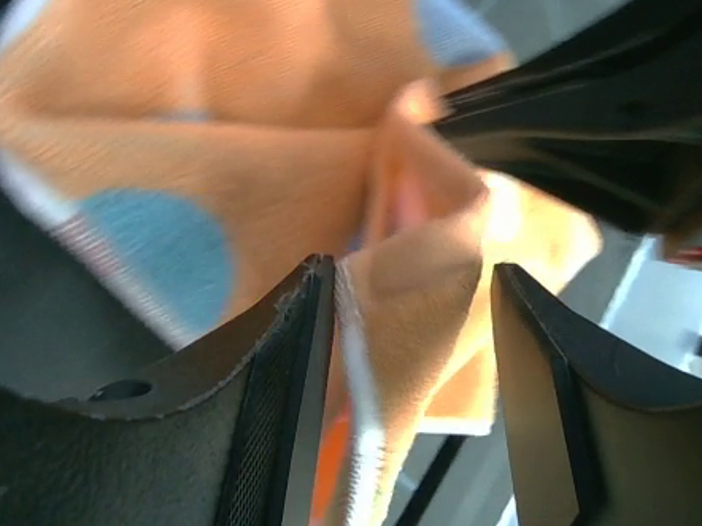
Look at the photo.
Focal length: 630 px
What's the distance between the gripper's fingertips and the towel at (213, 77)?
About 70 millimetres from the towel at (213, 77).
